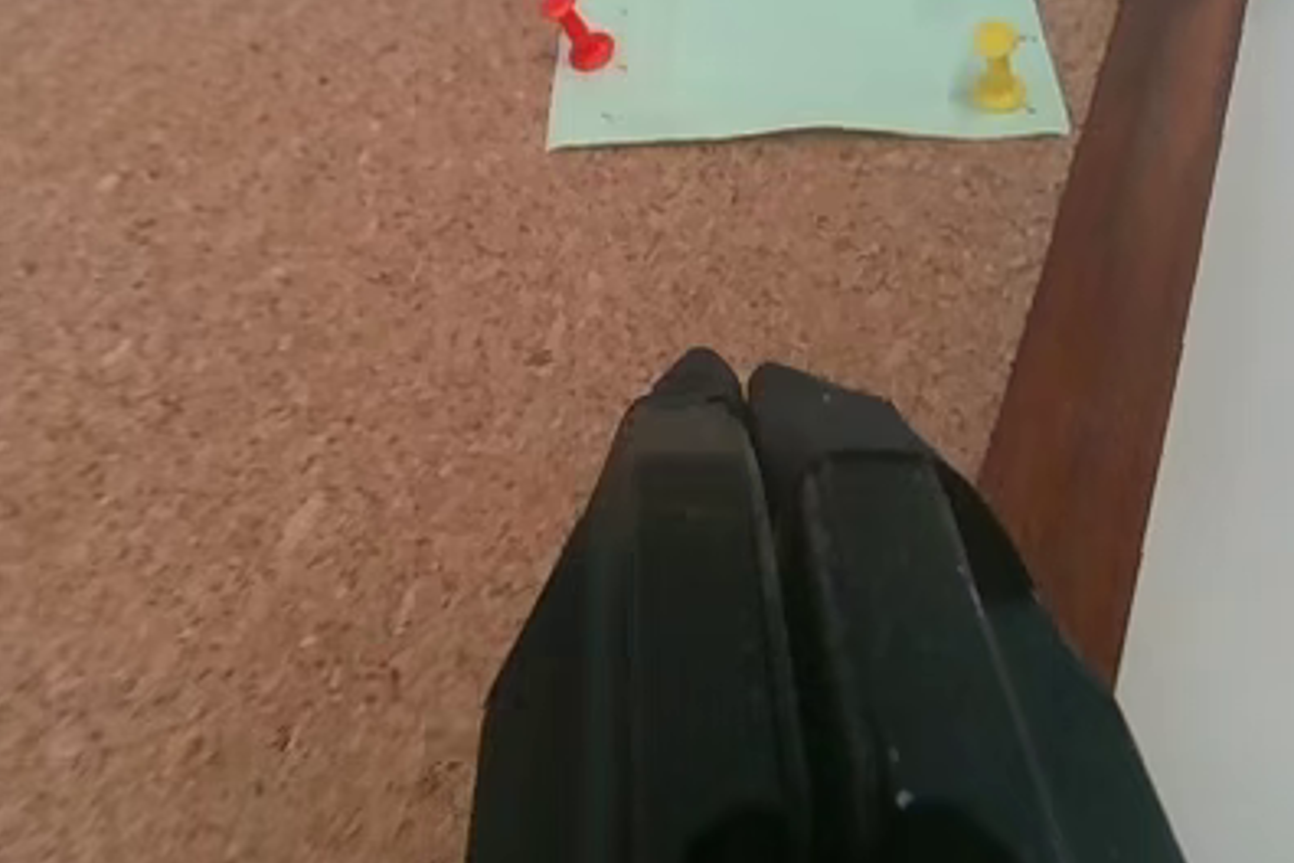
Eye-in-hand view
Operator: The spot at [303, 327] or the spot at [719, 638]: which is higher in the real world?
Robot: the spot at [719, 638]
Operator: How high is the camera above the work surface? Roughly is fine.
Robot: 0.14 meters
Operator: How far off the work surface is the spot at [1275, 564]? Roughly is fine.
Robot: 0.00 meters
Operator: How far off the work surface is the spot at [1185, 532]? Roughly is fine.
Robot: 0.00 meters
